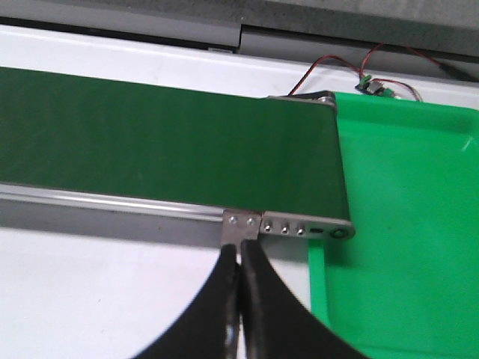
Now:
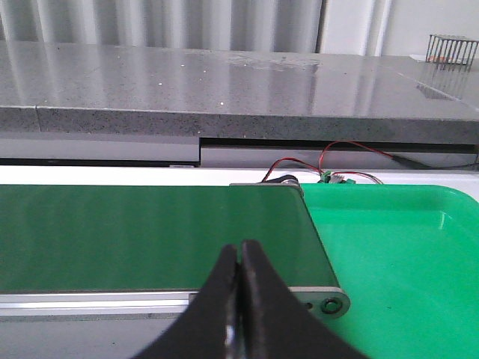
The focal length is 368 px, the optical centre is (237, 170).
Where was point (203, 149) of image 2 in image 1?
[244, 34]
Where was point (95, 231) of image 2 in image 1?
[142, 137]
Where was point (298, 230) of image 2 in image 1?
[323, 158]
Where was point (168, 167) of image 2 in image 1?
[206, 50]
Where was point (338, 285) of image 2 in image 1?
[349, 214]
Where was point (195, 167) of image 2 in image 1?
[234, 53]
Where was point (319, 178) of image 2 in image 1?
[358, 82]
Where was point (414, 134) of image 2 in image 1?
[472, 46]
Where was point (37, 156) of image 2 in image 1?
[76, 25]
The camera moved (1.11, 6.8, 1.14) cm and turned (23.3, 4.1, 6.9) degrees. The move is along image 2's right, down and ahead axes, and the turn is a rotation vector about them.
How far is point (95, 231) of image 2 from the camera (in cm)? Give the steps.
Match in image 1: (142, 137)
Lens distortion: small
Without the rotation = (142, 137) rotated by (-23.3, -4.1, -6.9) degrees = (113, 306)
Disparity in y = 306 - 231 = 75 px
Pixels from centre = 306 - 170 = 136 px
Depth = (focal length * move down - pixels from centre * move ahead) / disparity = (368 * 6.8 - 136 * 1.14) / 75 = (2502.4 - 155.04) / 75 = 2347.36 / 75 = 31.3 cm
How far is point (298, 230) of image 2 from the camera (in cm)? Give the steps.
Match in image 1: (323, 158)
Lens distortion: small
Without the rotation = (323, 158) rotated by (-23.3, -4.1, -6.9) degrees = (307, 303)
Disparity in y = 303 - 230 = 73 px
Pixels from centre = 303 - 170 = 133 px
Depth = (focal length * move down - pixels from centre * move ahead) / disparity = (368 * 6.8 - 133 * 1.14) / 73 = (2502.4 - 151.62) / 73 = 2350.78 / 73 = 32.2 cm
